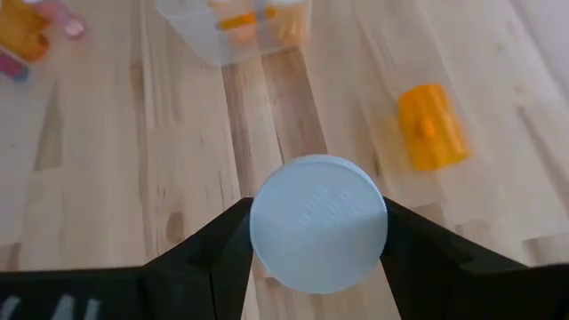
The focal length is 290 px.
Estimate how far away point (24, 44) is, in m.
0.33
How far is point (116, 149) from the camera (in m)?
0.30
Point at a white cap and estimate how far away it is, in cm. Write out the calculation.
Pixel: (318, 222)
Edges: (318, 156), (318, 292)
Span in the image = 292 − 156 = 136 px
Actual span ≈ 4.5 cm
Distance from the camera = focal length × actual span ÷ span in the image = 290 × 4.5 ÷ 136 = 9.6 cm
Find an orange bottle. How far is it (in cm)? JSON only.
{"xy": [22, 23], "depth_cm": 32.1}
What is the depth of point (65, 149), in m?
0.30
